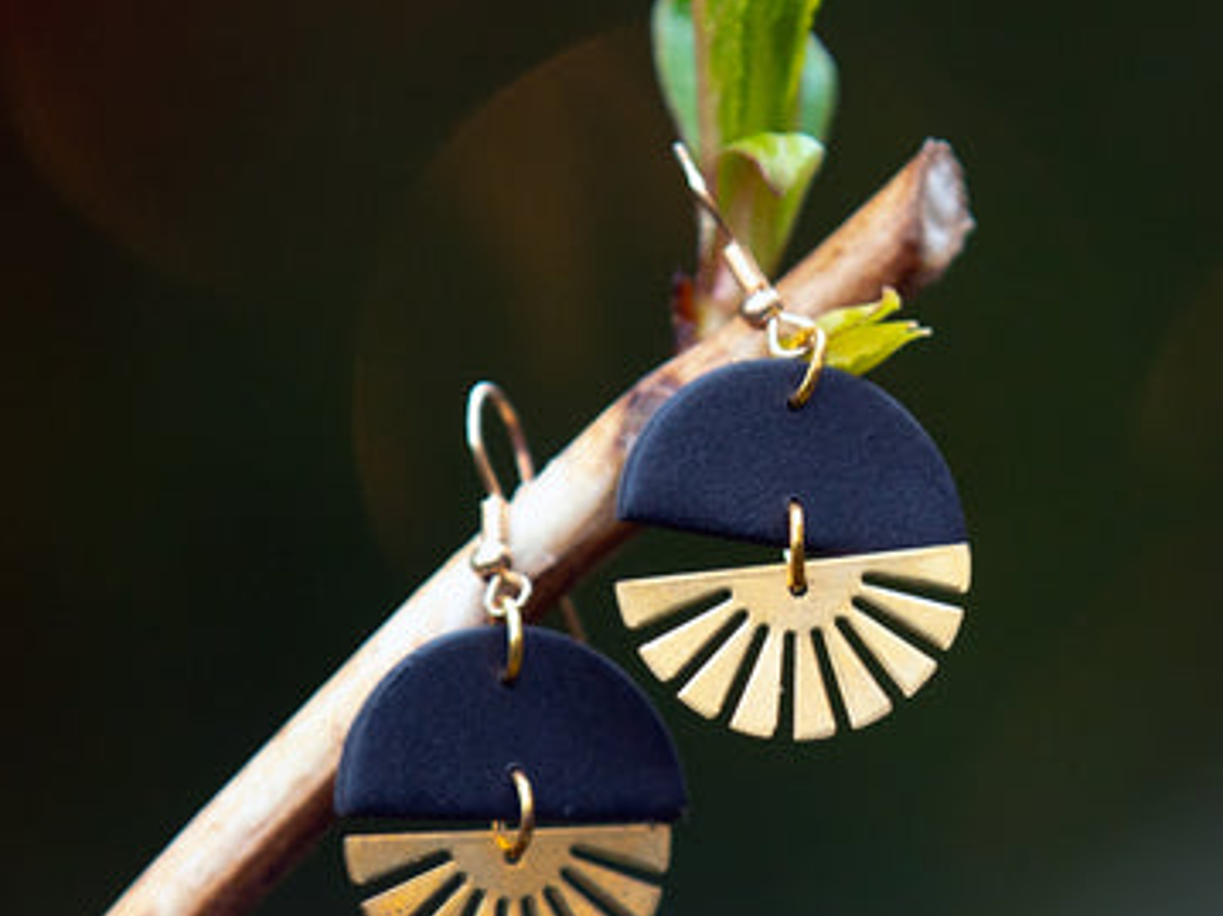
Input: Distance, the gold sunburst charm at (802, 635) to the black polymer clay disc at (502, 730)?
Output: About 2.5 centimetres
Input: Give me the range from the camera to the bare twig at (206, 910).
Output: About 22.3 centimetres
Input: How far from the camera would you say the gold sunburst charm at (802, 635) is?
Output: About 21.9 centimetres
